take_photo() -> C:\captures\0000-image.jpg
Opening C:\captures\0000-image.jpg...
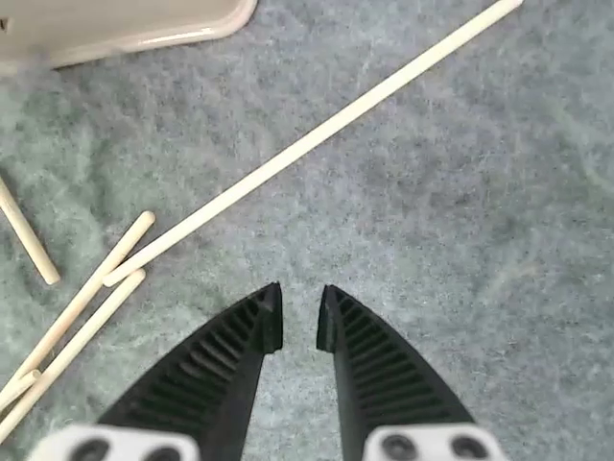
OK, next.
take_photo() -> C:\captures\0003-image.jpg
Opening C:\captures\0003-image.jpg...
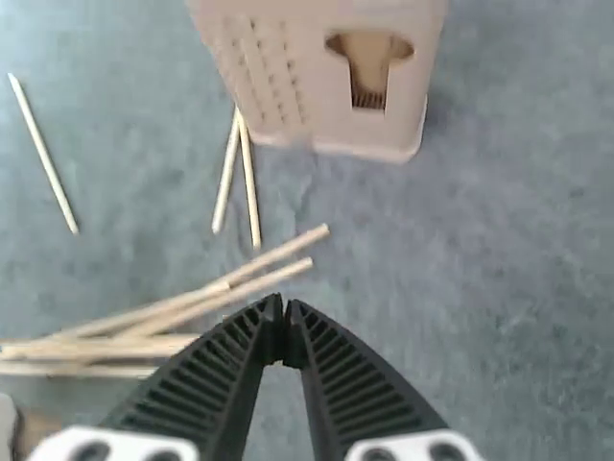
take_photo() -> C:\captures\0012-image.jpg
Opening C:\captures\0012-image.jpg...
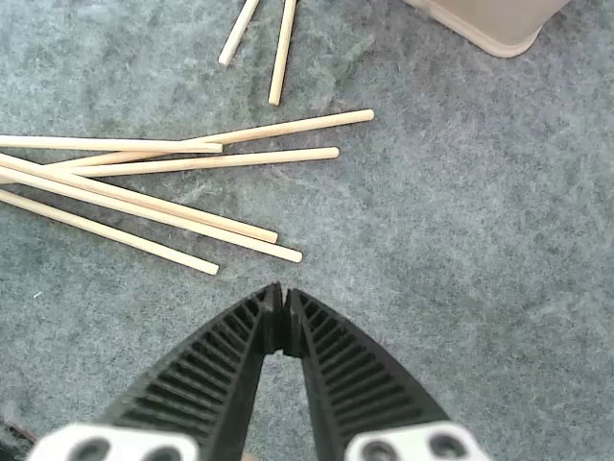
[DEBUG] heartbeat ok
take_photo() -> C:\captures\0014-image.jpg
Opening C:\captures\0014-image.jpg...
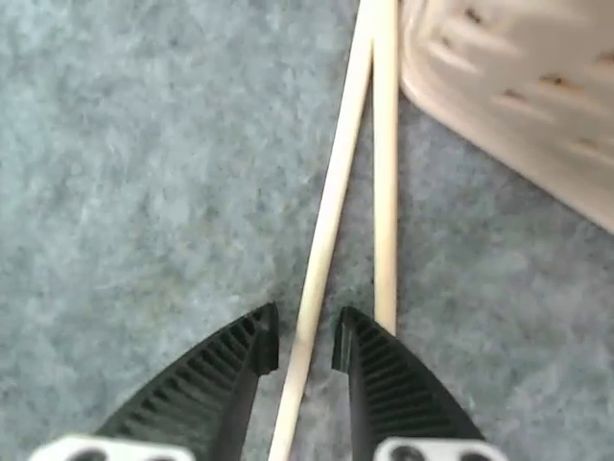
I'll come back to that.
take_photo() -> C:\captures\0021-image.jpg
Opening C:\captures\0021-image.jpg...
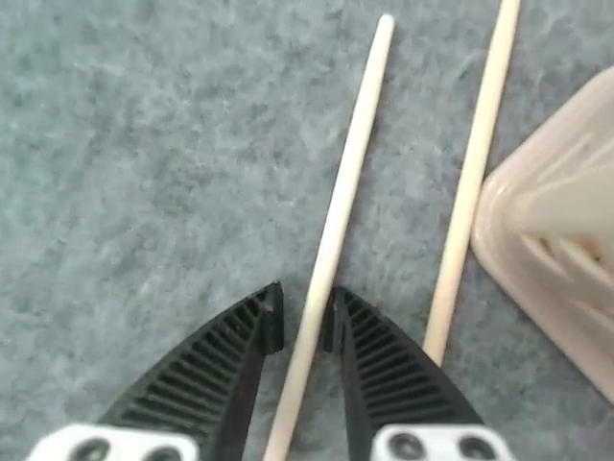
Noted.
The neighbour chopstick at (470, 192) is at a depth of 14.2 cm.
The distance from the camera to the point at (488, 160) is 14.6 cm.
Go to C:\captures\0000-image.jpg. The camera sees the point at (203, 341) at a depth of 10.4 cm.
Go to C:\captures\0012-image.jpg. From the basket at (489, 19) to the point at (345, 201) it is 11.8 cm.
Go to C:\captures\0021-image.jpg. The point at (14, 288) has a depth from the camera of 14.9 cm.
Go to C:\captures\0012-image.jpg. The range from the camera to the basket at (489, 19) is 22.5 cm.
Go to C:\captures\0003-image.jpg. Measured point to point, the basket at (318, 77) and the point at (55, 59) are 29.7 cm apart.
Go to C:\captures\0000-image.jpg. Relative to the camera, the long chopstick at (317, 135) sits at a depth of 17.1 cm.
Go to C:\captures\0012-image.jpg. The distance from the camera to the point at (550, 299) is 23.5 cm.
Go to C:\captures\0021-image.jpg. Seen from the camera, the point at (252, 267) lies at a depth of 14.7 cm.
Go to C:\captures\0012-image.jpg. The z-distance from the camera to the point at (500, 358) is 23.1 cm.
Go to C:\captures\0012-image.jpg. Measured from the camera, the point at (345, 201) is 23.3 cm away.
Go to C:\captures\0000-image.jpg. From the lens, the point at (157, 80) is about 17.7 cm away.
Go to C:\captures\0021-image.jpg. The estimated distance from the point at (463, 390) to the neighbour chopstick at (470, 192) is 6.3 cm.
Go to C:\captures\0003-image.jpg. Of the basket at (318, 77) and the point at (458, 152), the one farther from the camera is the point at (458, 152).
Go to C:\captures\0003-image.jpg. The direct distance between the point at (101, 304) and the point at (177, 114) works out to 16.7 cm.
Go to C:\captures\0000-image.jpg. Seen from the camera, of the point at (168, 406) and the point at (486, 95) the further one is the point at (486, 95).
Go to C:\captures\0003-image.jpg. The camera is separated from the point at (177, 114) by 37.7 cm.
